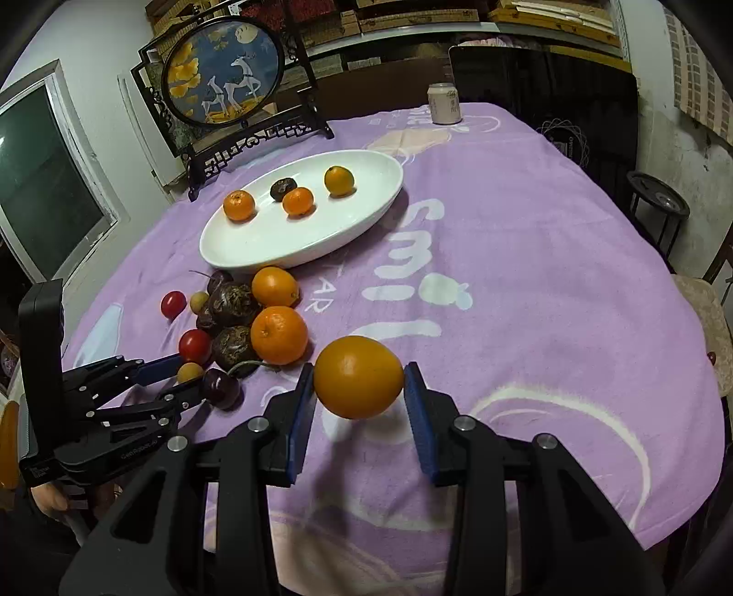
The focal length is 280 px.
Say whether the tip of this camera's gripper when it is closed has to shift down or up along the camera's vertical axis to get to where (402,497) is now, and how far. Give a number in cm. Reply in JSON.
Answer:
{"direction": "down", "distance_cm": 6.0}

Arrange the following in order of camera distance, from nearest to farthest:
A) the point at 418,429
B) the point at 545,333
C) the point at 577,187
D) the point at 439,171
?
the point at 418,429 → the point at 545,333 → the point at 577,187 → the point at 439,171

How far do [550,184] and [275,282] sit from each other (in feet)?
1.017

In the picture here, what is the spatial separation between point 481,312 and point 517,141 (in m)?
0.348

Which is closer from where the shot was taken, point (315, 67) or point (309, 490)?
point (309, 490)

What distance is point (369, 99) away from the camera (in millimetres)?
1043

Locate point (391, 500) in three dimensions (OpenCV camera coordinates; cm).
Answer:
(1.4, 9.8, 11.2)

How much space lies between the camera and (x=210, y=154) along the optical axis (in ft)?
1.892

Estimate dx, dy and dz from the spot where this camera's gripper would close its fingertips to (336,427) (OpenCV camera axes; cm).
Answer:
(-1.7, 3.8, 2.2)

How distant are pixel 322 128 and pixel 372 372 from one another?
657mm

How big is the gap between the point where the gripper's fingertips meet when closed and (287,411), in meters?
0.052

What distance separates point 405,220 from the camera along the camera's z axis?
0.884 feet

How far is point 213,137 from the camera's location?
4.048 feet

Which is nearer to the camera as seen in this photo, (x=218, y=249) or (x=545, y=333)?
(x=545, y=333)

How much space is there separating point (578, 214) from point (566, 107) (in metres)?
2.179

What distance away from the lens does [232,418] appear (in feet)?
0.552

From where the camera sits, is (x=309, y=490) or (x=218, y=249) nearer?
(x=309, y=490)

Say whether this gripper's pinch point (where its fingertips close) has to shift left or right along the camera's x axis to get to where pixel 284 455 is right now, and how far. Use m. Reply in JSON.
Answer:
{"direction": "left", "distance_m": 0.022}

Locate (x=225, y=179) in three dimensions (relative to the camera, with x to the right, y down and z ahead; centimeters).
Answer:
(-33.2, -28.8, 57.8)

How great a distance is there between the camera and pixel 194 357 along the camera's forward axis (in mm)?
194

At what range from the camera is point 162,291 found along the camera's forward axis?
30.3 cm

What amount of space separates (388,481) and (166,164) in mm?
1802

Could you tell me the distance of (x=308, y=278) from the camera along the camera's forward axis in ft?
0.813

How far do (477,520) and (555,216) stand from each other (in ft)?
0.888

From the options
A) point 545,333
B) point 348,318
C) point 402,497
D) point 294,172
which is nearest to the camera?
point 402,497

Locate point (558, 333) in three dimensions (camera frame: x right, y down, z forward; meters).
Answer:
(0.124, 0.021, 0.147)

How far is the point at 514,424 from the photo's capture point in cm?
12.2
